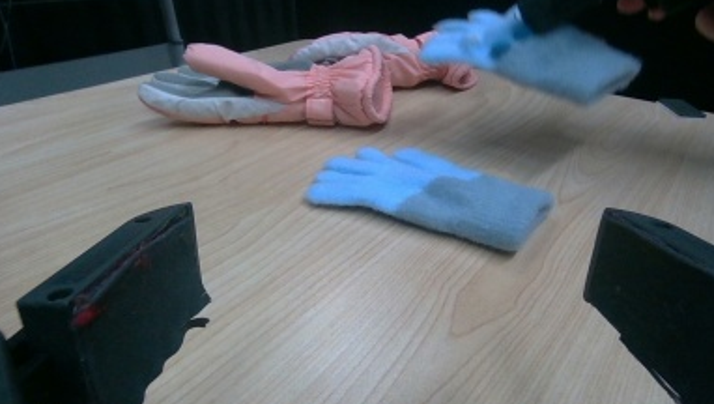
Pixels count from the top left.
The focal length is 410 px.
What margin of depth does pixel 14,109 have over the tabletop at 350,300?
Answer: 0.214 m
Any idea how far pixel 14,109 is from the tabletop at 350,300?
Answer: 0.417 m
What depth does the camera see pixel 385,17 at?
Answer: 0.722 m
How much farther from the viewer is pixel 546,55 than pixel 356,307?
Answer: 0.085 m
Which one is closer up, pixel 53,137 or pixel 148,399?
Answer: pixel 148,399
